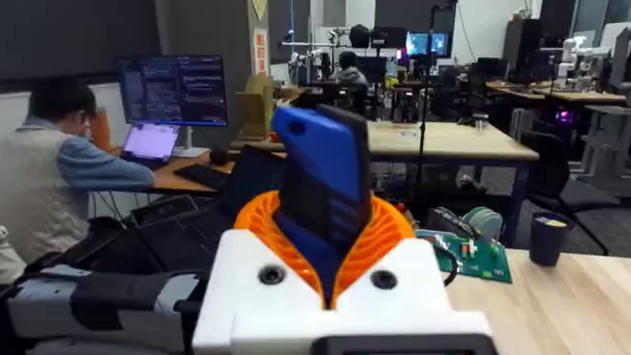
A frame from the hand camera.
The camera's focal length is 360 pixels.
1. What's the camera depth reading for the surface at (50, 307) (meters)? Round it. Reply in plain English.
It's roughly 0.4 m from the lens.
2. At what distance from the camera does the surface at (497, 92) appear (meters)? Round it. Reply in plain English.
That's 4.8 m.
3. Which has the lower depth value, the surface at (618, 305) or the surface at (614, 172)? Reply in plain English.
Closer: the surface at (618, 305)
